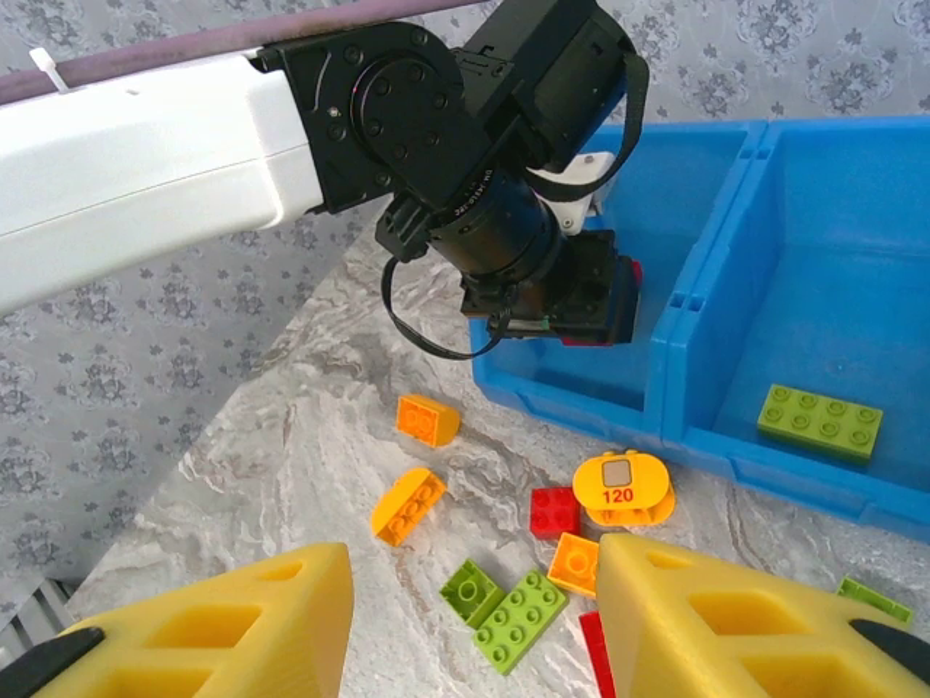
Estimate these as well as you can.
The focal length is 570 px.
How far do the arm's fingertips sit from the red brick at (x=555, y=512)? 31.9 cm away.
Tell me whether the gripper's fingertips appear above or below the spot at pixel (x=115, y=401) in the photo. The gripper's fingertips appear below the spot at pixel (x=115, y=401) in the photo.
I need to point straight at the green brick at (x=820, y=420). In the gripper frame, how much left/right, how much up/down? Go 22.3 cm to the right and 12.0 cm down.
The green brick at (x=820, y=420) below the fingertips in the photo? No.
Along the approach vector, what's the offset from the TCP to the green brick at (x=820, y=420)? Looks like 23.2 cm.
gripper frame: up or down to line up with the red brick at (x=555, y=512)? For pointing at the red brick at (x=555, y=512), the required vertical shift in the gripper's frame is down.
